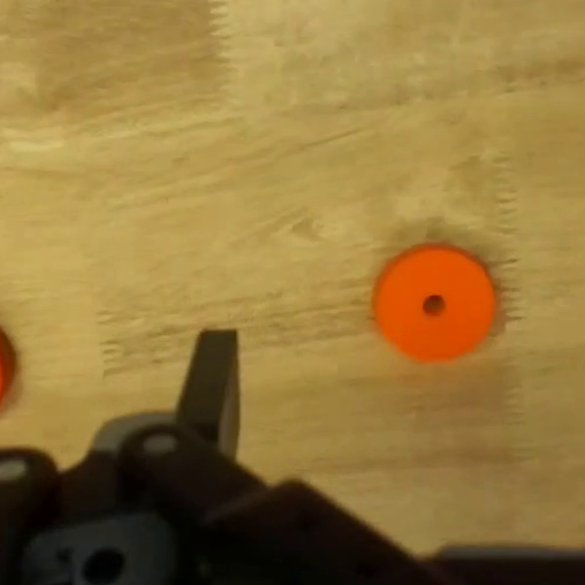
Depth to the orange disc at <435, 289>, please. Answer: ~10.3 inches
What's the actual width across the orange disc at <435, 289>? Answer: ~1.5 inches
